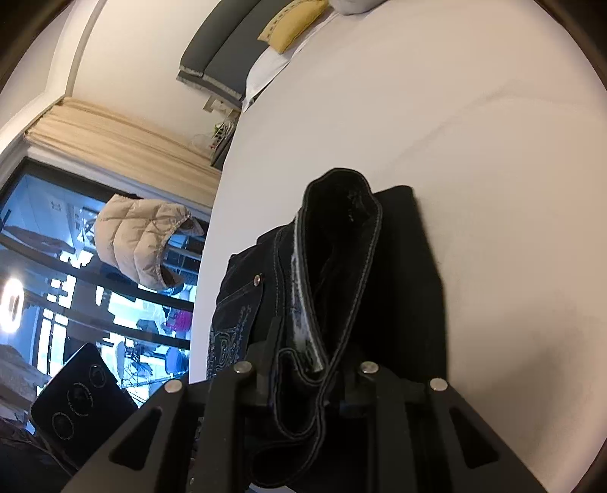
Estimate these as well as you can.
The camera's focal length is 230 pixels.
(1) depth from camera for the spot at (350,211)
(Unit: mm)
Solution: 146
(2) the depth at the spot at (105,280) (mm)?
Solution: 951
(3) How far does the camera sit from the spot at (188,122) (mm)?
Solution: 1541
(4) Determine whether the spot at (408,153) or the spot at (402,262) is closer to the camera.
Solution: spot at (402,262)
